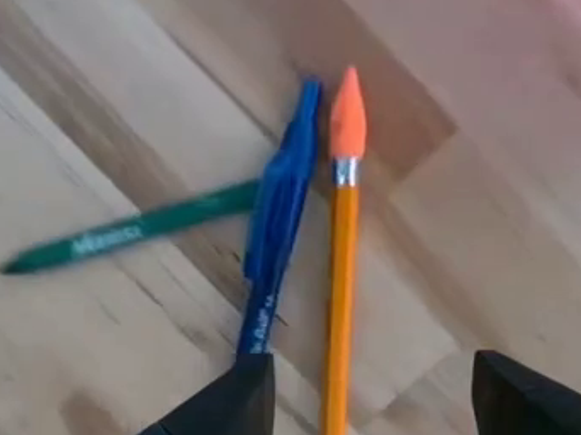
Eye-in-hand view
> sideways move needed to align with the blue pen seen at (x=281, y=211)?
Left 1.0 inches.
> Is the green pen seen at (x=129, y=228) left or right of the robot hand?
Left.
> How far apart are the jaw tips and the orange pencil seen at (x=338, y=328)?
2.5 inches.
